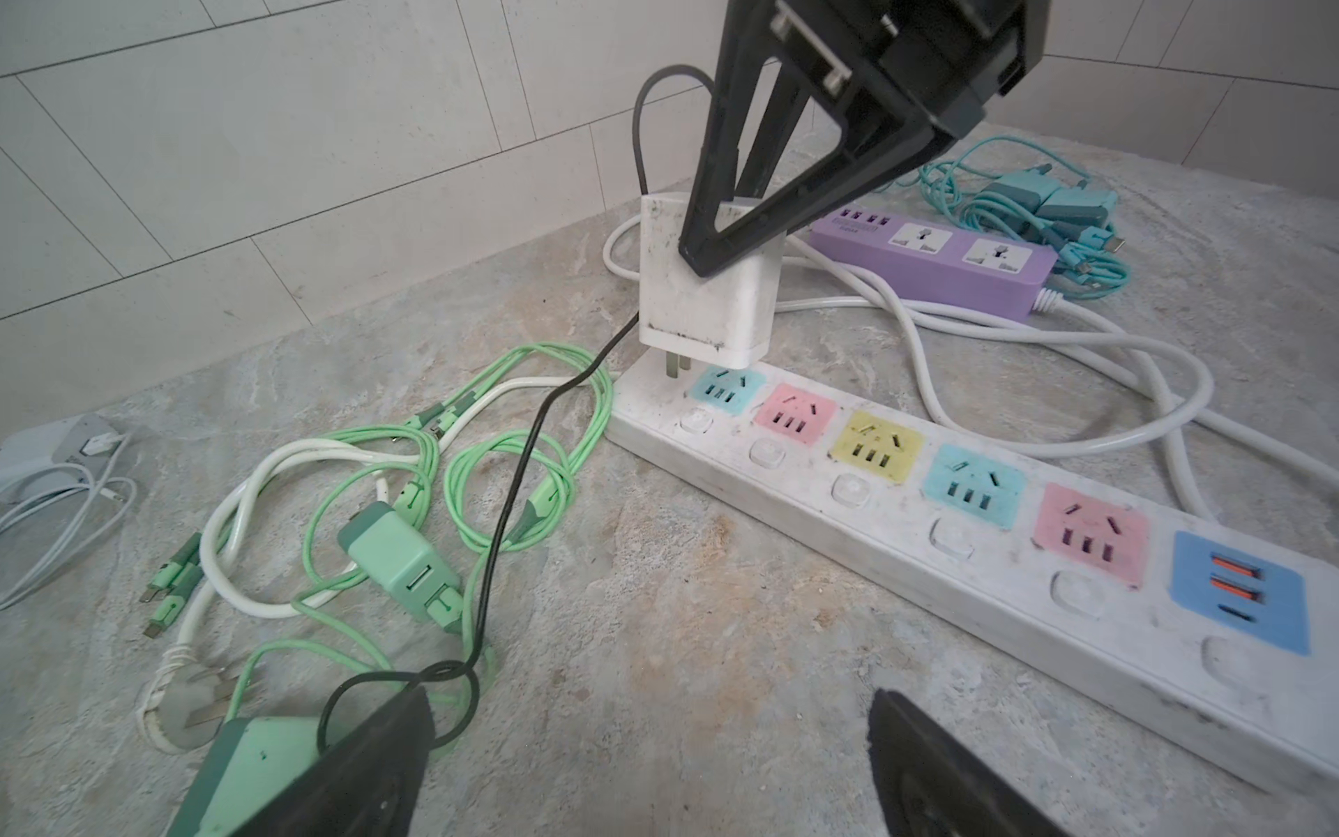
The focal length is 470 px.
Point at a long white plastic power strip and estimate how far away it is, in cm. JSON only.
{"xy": [1178, 672], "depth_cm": 15.5}
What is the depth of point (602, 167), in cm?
52.5
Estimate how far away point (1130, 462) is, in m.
0.239
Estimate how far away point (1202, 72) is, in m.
0.434
